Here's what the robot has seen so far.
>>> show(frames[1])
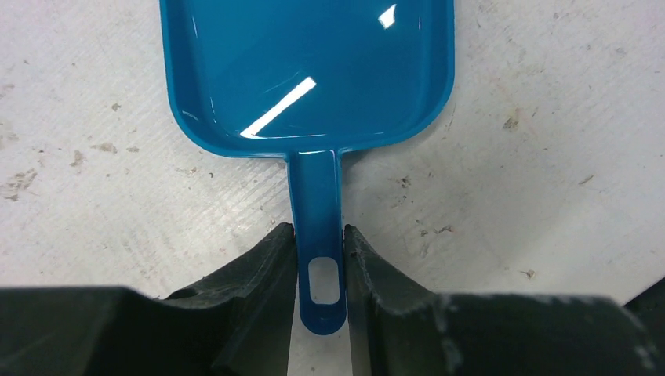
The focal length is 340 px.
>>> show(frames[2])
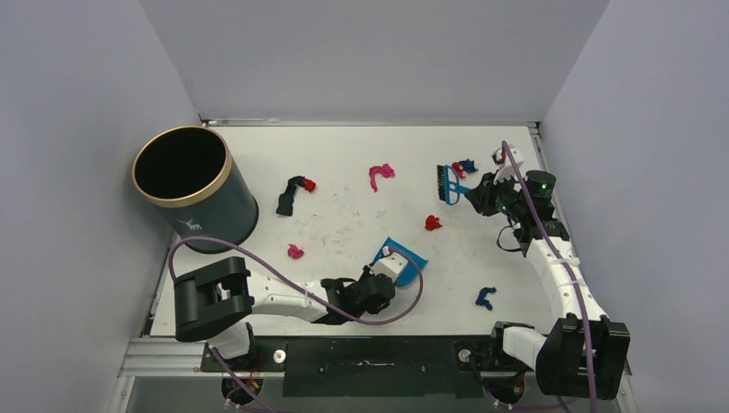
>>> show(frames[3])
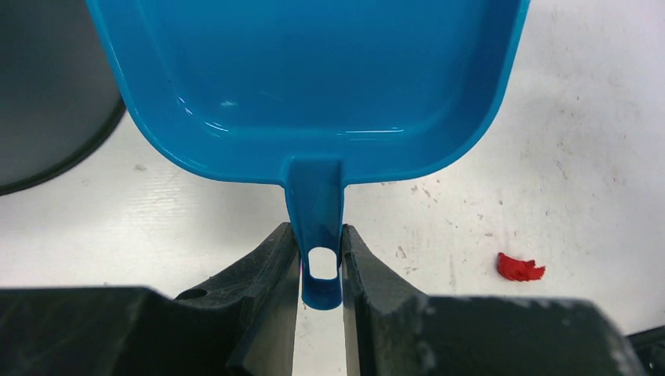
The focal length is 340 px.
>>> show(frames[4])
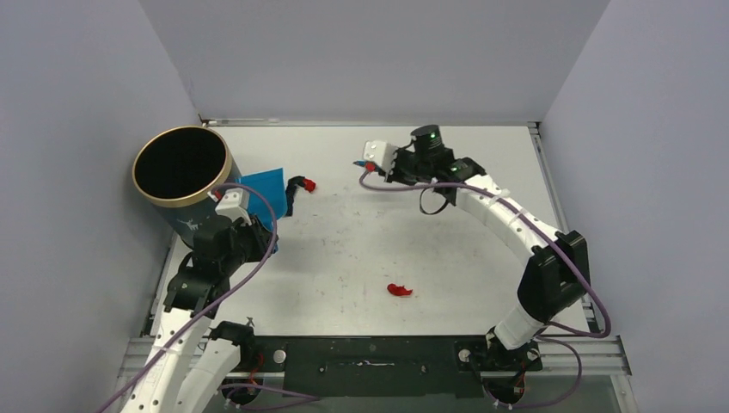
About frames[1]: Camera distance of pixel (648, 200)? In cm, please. 15.1 cm
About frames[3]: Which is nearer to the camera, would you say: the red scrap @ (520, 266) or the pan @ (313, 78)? the pan
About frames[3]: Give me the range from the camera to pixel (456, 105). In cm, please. 11.5 cm
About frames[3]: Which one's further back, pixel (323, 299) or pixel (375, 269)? pixel (323, 299)
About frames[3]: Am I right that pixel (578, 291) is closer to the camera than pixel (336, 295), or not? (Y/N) N
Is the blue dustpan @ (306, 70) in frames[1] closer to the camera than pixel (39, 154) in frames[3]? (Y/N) Y
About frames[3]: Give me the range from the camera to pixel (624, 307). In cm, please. 46.9 cm
